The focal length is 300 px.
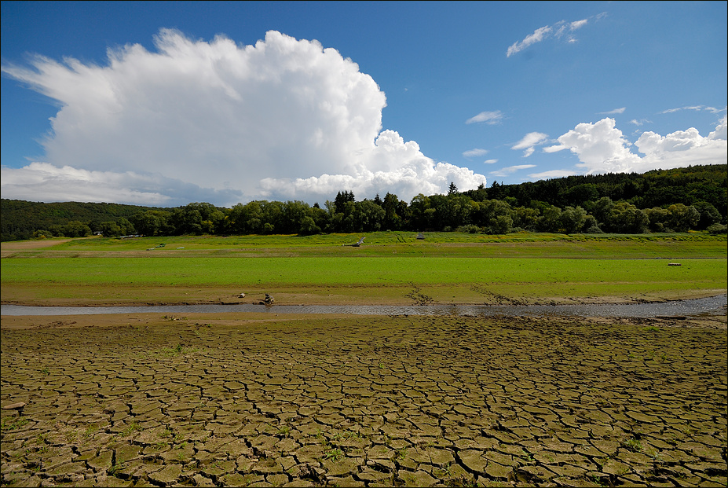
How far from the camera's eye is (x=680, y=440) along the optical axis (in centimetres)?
673

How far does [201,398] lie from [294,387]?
2451 mm

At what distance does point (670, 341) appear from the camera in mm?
13258

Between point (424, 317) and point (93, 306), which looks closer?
point (424, 317)

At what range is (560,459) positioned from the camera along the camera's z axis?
606 cm

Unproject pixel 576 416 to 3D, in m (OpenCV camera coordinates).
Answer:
(5.19, 4.23, 7.45)

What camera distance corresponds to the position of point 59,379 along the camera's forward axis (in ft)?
30.8

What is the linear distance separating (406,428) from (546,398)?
418 centimetres

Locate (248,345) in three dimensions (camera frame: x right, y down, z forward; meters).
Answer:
(-4.80, 4.21, 12.66)

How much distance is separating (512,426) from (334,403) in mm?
4286

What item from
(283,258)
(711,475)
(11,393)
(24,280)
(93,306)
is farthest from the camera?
(283,258)

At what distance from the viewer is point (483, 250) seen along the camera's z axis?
5512 centimetres

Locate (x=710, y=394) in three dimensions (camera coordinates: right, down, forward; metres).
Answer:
(9.84, 4.29, 8.65)

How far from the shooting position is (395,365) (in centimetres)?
1044

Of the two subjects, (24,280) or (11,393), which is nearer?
(11,393)

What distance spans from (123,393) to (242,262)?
35.6 m

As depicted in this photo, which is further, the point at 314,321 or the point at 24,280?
the point at 24,280

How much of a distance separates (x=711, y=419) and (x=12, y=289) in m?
42.7

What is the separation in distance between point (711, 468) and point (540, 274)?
91.2ft

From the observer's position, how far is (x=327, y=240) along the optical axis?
238 feet

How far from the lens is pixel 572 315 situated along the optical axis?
1844 centimetres

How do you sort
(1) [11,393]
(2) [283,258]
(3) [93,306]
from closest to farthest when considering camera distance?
(1) [11,393], (3) [93,306], (2) [283,258]

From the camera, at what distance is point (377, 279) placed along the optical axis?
2919 centimetres
